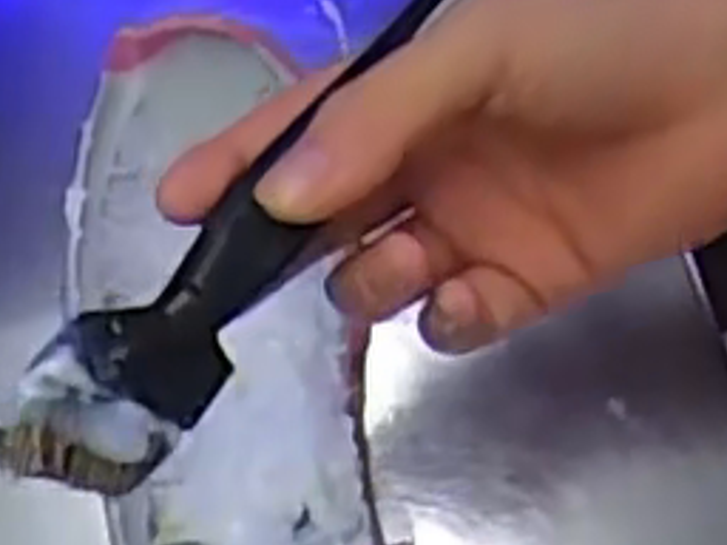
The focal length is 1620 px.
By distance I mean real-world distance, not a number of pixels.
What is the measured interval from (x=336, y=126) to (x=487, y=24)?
0.038 m

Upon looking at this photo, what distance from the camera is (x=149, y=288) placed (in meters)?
0.506

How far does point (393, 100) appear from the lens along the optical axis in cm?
33.0

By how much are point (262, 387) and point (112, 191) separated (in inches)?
3.35

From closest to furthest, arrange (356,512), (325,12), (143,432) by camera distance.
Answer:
(143,432) → (356,512) → (325,12)

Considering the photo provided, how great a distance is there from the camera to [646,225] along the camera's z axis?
0.358 metres

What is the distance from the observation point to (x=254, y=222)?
33.5 centimetres

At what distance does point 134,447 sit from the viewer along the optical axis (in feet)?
1.069

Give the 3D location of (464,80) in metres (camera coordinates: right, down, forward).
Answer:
(0.021, -0.039, 0.333)

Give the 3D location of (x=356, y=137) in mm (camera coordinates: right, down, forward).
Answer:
(-1, -27, 329)

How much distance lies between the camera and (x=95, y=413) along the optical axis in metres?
0.318

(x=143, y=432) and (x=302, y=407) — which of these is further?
(x=302, y=407)

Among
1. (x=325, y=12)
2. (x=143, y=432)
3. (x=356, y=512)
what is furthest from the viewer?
(x=325, y=12)

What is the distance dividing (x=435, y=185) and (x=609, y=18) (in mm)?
61

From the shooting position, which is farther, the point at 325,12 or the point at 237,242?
the point at 325,12

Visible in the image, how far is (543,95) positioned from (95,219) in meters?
0.203

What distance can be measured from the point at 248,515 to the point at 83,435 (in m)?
0.150

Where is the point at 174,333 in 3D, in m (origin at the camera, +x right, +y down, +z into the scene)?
(-0.037, 0.012, 0.327)

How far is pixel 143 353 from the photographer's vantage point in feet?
1.063

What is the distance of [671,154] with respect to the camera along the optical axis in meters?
0.350

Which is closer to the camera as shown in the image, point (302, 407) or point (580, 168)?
point (580, 168)

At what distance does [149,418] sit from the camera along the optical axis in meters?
0.328

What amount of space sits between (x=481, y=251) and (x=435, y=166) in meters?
0.023
